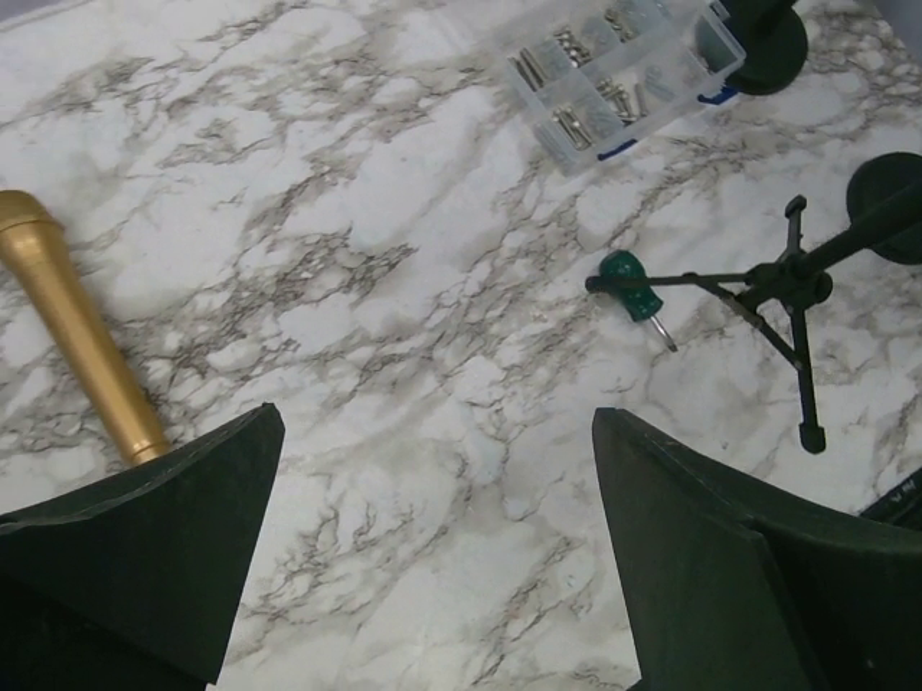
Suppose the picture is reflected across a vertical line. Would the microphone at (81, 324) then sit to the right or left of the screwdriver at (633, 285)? right
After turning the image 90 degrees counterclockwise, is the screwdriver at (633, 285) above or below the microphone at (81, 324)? above
